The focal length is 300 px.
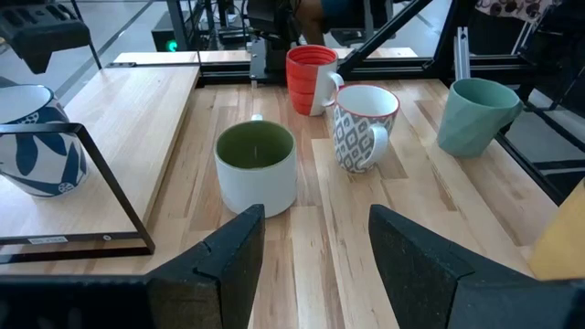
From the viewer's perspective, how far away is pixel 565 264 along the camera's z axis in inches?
11.09

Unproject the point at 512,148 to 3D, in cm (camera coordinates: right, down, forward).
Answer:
(35.6, -3.1, 47.9)

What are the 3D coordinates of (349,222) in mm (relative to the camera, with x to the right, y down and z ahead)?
(69, 69, 372)

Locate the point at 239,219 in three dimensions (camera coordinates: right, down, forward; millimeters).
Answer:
(-17, 16, 89)

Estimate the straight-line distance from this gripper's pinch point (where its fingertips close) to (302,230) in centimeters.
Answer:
25.9

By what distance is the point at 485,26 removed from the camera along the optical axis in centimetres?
252.9

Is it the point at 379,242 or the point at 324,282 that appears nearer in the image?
the point at 379,242

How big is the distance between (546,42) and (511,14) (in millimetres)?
2192

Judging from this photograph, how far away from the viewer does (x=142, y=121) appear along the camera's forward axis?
455 mm

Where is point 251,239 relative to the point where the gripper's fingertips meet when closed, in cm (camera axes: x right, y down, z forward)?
(-2.2, 0.1, -2.8)

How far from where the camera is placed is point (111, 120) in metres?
0.455

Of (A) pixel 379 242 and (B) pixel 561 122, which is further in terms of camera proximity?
(B) pixel 561 122

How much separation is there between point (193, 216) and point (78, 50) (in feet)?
10.847

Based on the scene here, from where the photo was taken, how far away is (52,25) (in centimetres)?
23.9

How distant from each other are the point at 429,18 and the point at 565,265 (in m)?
3.593

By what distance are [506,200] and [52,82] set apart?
3007mm

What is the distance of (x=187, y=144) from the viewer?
0.484 meters

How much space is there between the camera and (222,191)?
0.360m

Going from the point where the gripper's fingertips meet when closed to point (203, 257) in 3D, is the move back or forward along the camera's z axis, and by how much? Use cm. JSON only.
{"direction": "back", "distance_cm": 4.4}

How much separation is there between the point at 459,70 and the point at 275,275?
54.6 cm

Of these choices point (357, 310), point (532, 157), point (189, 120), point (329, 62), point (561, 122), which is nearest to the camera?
point (357, 310)

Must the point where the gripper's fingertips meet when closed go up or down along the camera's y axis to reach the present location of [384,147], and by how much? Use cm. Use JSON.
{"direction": "up", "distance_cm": 4.3}

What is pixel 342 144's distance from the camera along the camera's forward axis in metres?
0.416

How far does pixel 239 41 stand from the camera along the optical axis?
87.91 inches

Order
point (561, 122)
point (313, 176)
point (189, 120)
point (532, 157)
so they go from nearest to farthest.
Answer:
point (313, 176) < point (189, 120) < point (532, 157) < point (561, 122)

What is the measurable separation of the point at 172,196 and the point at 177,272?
371 millimetres

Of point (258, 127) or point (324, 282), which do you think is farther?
point (258, 127)
